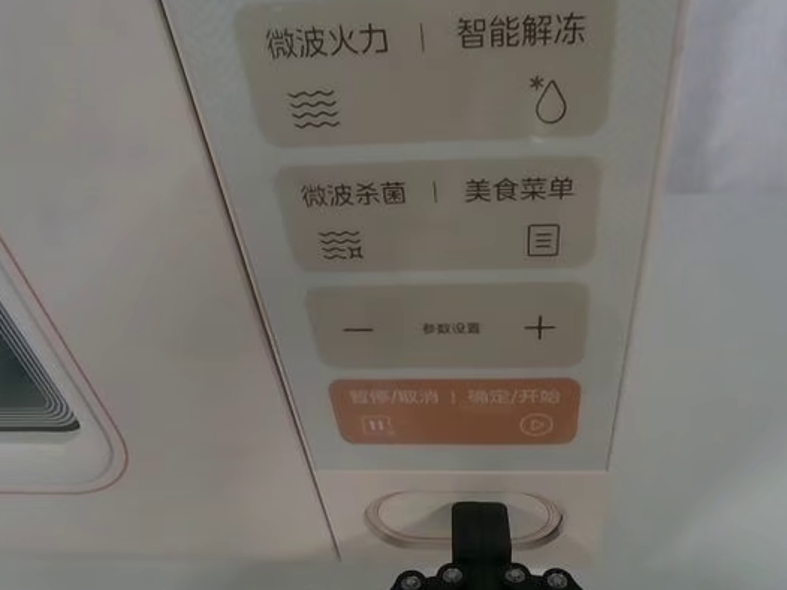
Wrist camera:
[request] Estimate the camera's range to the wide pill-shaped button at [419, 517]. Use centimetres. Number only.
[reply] 16.9
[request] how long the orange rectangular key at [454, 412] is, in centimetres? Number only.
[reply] 5.8
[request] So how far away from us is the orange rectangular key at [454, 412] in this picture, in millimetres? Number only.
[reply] 141
